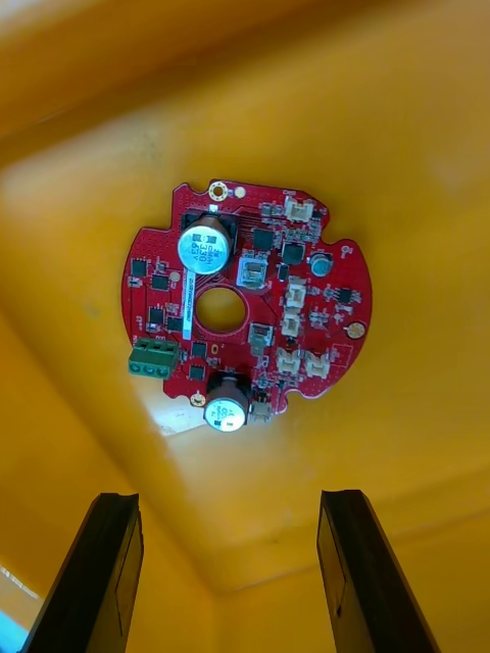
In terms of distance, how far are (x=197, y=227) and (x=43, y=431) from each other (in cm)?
10.0

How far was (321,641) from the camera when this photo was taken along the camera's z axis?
0.213 m

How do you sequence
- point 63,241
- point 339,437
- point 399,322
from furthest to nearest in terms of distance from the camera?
point 339,437 > point 399,322 > point 63,241

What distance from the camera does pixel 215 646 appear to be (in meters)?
0.226

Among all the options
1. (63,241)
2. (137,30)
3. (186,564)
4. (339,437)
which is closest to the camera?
(137,30)

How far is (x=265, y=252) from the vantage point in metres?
0.135

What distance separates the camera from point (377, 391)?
18.1 centimetres

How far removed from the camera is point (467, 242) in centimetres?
15.0

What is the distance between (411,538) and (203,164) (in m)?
0.237

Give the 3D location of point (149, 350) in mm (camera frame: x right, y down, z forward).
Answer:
(-32, 13, 148)

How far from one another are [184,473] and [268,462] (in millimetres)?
42

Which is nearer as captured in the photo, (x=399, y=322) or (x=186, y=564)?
(x=399, y=322)

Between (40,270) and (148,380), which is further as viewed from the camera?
(148,380)

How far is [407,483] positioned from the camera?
21.3 centimetres

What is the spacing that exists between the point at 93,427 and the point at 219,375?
0.067 metres

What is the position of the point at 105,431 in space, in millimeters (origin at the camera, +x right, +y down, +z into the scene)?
(-58, 52, 181)

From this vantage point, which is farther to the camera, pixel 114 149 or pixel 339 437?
pixel 339 437

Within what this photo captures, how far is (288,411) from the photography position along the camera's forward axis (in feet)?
0.599

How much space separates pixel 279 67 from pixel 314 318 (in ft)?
0.267

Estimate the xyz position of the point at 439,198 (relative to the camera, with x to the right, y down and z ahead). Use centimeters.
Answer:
(7.3, -4.2, 14.2)

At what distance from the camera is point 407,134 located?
131 millimetres

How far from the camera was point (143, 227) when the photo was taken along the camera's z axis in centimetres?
13.7

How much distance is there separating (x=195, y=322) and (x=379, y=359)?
8.2 cm
